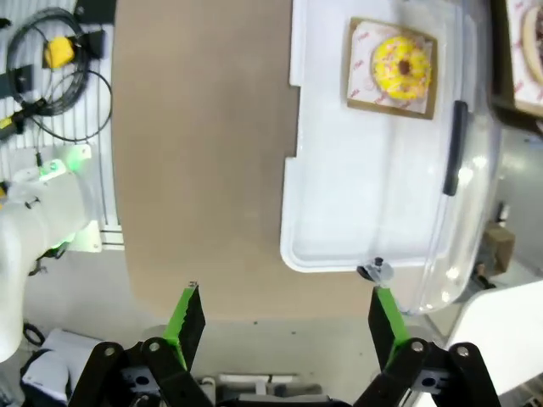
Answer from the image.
The camera is separated from the spot at pixel (13, 176) by 20.2 inches.
The camera sees the spot at pixel (377, 103) at a depth of 16.3 inches.
The estimated depth of the spot at pixel (468, 41) from the camera is 9.1 inches.
The spot at pixel (316, 244) sits deeper in the scene than the spot at pixel (189, 108), by 3.2 inches.
Seen from the camera, the spot at pixel (248, 57) lies at a depth of 15.4 inches.
The photo places the spot at pixel (180, 179) at a depth of 17.5 inches.
In the real scene, the spot at pixel (13, 176) and the spot at pixel (189, 108) are separated by 18.9 inches, point to point.
